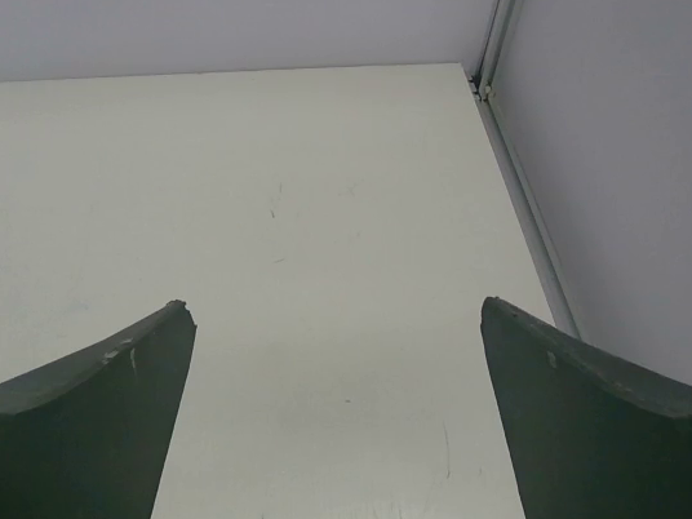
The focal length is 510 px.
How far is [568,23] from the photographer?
57.6 centimetres

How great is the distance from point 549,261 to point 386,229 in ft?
0.663

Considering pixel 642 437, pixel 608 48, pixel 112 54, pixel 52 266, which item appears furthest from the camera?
pixel 112 54

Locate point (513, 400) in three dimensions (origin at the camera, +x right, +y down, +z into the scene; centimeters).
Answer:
(4.1, 3.5, 12.5)

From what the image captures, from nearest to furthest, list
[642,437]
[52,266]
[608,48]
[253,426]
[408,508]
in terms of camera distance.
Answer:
[642,437] < [408,508] < [253,426] < [608,48] < [52,266]

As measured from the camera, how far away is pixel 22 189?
0.610m

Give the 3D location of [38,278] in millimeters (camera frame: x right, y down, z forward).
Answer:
(-334, 20, 539)

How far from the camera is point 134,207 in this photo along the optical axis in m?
0.598

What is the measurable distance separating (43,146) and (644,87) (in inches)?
27.65

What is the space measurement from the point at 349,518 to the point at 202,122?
52.5 cm

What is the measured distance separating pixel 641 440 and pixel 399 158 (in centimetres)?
60.5

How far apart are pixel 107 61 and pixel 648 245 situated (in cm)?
73.4

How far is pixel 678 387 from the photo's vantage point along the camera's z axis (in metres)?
0.084

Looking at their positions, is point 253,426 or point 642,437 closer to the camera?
point 642,437

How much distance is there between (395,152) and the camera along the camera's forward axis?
2.171 ft

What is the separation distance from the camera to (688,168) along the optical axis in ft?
1.361

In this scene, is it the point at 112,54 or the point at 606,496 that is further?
the point at 112,54

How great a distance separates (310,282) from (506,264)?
0.721 ft

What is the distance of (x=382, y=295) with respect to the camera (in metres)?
0.537

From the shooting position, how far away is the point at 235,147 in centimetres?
65.9

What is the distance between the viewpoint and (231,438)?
449 mm

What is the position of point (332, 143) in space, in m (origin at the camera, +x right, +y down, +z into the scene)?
(-0.018, -0.154, 0.668)

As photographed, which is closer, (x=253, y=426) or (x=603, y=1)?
(x=253, y=426)
